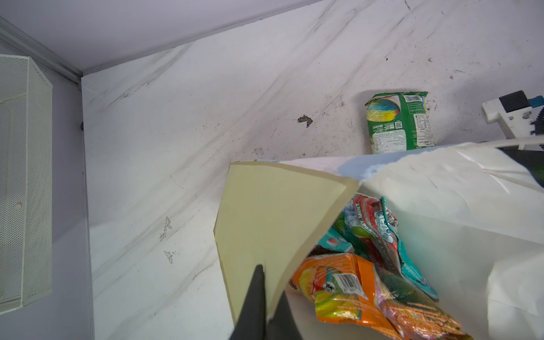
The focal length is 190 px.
- measured distance the surface at <170, 217> to the surface at <132, 128>: 228 mm
- camera depth of the surface at <132, 128>: 462 mm
- d(the surface at <466, 124>, the surface at <194, 249>): 612 mm
- spatial distance the surface at <218, 165> to the surface at <435, 38>: 557 mm
- depth at the surface at <466, 124>: 393 mm
- the surface at <218, 165> observed depth: 426 mm
